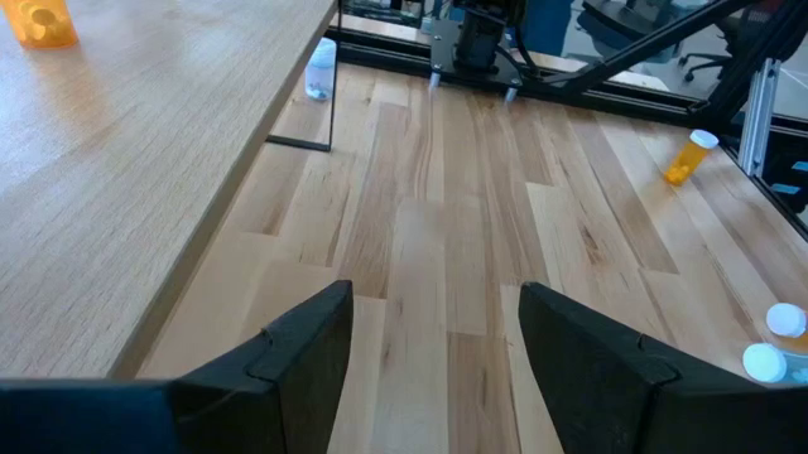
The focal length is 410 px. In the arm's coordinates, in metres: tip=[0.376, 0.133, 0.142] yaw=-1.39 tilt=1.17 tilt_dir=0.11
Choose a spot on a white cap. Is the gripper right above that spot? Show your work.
White cap: pixel (787, 320)
Spot straight below the gripper: below the image
Error right in the image ≈ 0.319 m
Error up in the image ≈ 0.120 m
Image right, in the arm's axes = (cos(yaw), sin(yaw)) = (cos(-1.39), sin(-1.39)) = (0.180, -0.984)
Image up, in the arm's axes = (-sin(yaw), cos(yaw)) = (0.984, 0.180)
Move = error right · image right + error up · image up = 0.319 · (0.180, -0.984) + 0.120 · (0.984, 0.180) = (0.175, -0.292) m
Target = tip + move = (0.376, 0.133) + (0.175, -0.292) = (0.551, -0.159) m
Distance to move = √(0.175² + (-0.292)²) = 0.340 m
Lined up (within 0.02 m)? 0.340 ≥ 0.02, so no
